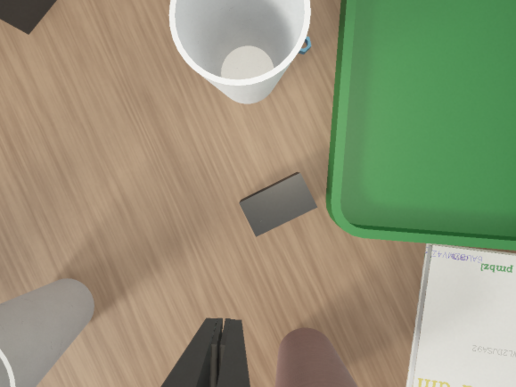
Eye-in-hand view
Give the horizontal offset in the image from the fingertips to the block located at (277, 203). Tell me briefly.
28 mm to the right, approximately.

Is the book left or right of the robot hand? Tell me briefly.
Right, no doubt.

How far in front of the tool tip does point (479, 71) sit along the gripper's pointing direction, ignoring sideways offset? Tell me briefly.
161 mm from the fingertips.

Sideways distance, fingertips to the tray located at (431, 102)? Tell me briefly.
My estimate is 156 mm to the right.

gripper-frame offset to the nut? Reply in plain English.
Looks like 53 mm to the right, 156 mm up and 159 mm forward.

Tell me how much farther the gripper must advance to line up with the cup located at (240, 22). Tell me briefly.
The cup located at (240, 22): 127 mm.

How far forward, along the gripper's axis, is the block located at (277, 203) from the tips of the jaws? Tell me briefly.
142 mm ahead.

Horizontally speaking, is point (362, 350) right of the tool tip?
yes

